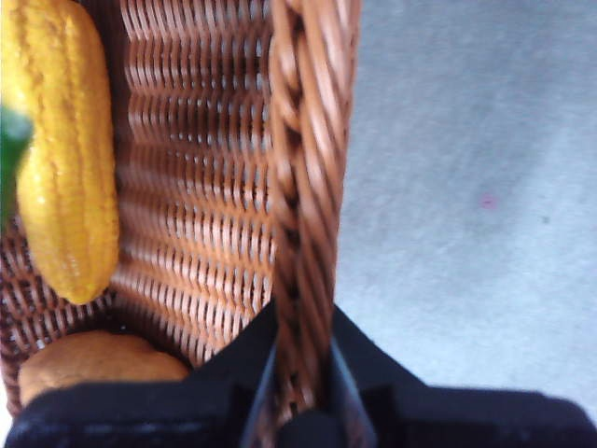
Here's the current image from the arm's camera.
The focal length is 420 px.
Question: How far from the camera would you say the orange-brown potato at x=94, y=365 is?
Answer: approximately 183 mm

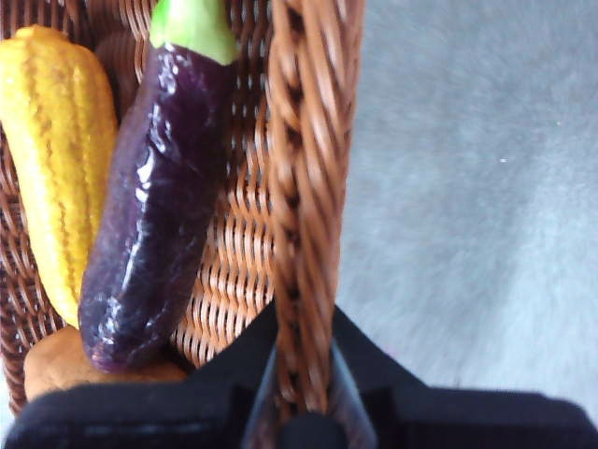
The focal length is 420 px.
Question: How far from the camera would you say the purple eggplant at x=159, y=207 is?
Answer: approximately 141 mm

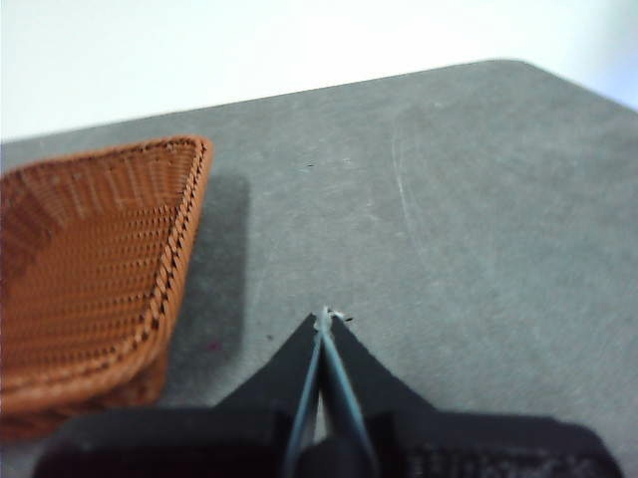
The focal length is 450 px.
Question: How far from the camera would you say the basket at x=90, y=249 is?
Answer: approximately 379 mm

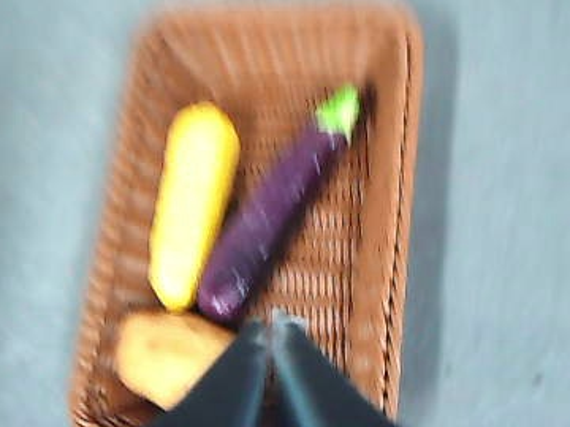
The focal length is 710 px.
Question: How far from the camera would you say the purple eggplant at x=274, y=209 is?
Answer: approximately 447 mm

